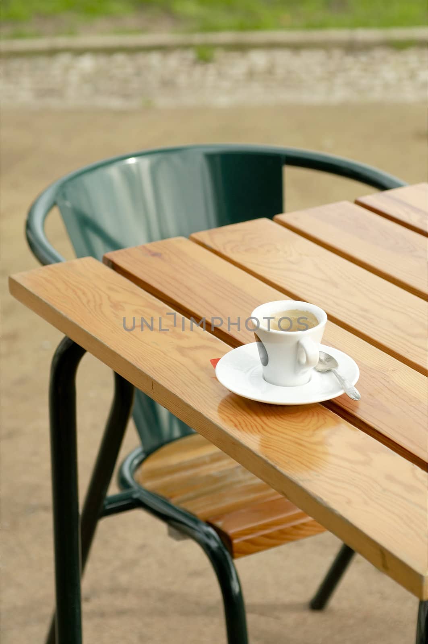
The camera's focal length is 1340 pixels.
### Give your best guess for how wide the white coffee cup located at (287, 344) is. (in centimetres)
Approximately 7.5 cm

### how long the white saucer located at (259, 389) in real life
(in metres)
Approximately 0.122 m

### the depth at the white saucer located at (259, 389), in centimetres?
Approximately 115.3 cm

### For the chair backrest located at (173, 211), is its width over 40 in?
No

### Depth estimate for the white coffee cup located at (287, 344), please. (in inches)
Approximately 44.5 in

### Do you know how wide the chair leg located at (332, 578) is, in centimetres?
Approximately 2.0 cm

